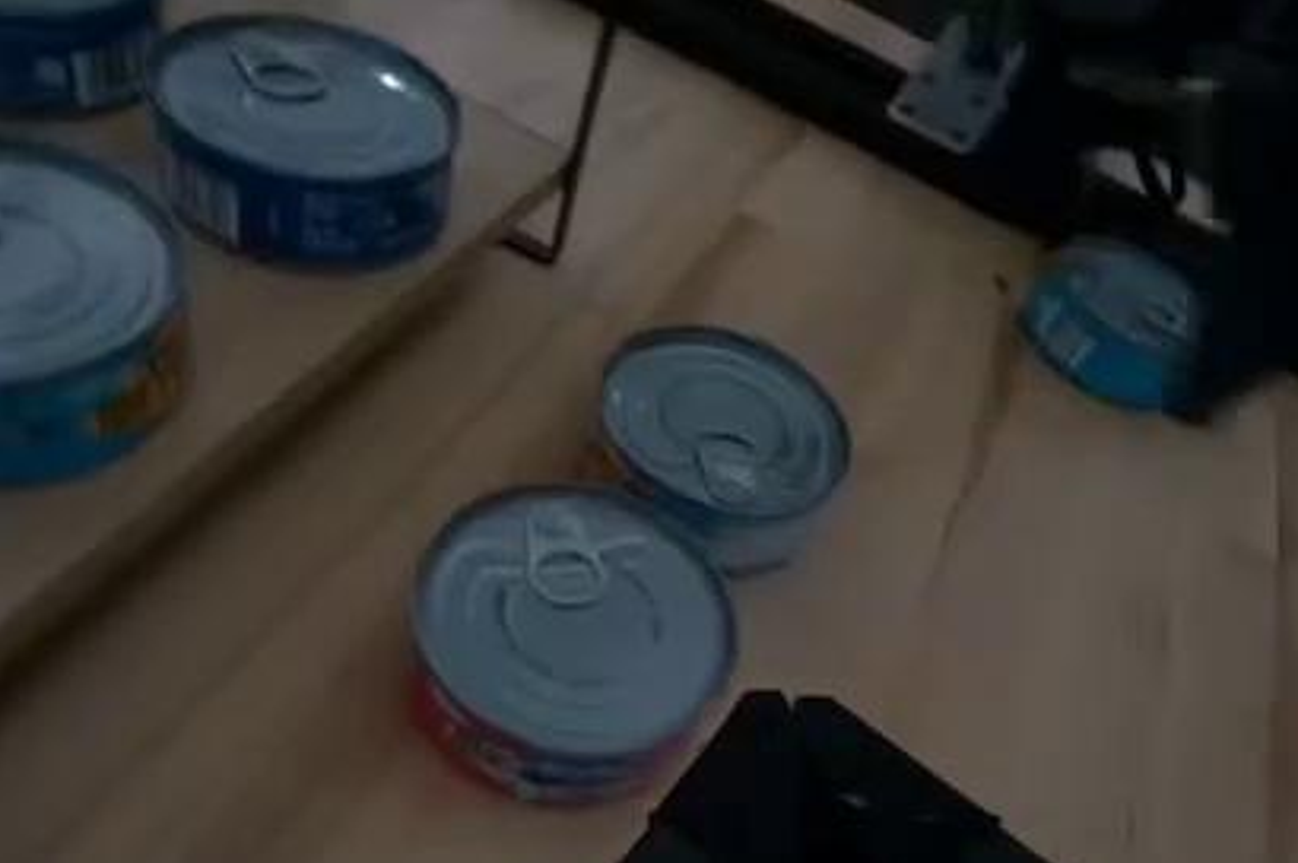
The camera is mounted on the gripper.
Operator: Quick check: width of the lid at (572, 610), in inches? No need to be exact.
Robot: 3 in
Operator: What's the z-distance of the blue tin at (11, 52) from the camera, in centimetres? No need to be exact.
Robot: 28 cm
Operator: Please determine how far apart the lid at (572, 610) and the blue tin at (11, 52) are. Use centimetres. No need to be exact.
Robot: 22 cm
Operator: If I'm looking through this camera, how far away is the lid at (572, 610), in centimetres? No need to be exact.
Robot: 27 cm
